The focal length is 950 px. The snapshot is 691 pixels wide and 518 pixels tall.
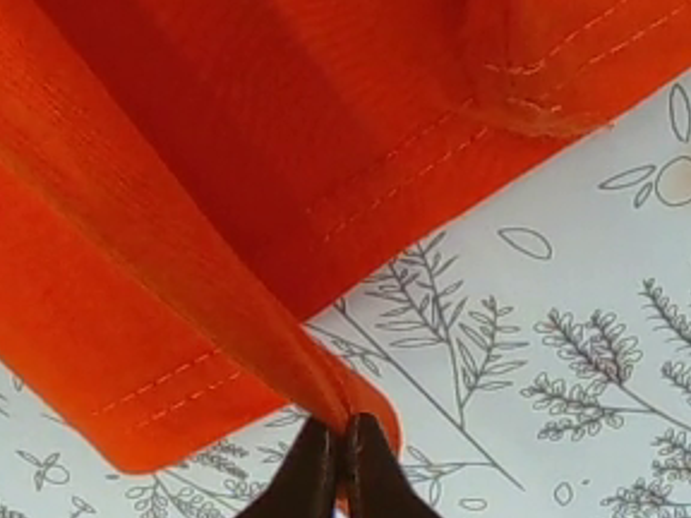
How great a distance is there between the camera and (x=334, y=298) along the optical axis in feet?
0.580

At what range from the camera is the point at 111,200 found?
4.99 inches

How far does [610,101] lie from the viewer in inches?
5.65

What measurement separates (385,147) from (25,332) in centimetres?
7.5

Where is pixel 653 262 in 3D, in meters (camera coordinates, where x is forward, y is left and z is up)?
(0.179, -0.059, -0.001)

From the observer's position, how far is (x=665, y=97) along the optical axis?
0.529 feet

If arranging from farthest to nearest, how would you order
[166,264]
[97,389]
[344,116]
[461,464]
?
[461,464] > [97,389] > [344,116] > [166,264]

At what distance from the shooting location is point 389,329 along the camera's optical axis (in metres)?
0.187

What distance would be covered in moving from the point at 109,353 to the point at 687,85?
113mm

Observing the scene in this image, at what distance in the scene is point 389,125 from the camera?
159mm

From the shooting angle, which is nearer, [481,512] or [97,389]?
[97,389]

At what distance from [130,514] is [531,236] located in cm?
11.2

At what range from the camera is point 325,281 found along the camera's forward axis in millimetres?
175

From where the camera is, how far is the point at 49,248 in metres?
0.165

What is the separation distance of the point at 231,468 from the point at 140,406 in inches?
1.39

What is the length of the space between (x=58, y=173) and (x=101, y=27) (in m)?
0.035

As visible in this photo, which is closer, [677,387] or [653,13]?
[653,13]

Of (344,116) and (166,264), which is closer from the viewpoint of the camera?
(166,264)

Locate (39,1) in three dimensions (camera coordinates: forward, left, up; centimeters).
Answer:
(14.7, 4.7, 4.0)

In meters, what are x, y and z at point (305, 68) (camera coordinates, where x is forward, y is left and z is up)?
(0.153, 0.006, 0.030)

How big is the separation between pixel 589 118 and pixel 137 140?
6.7 centimetres

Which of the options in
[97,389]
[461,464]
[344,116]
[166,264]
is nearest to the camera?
[166,264]

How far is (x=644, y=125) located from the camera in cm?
16.4
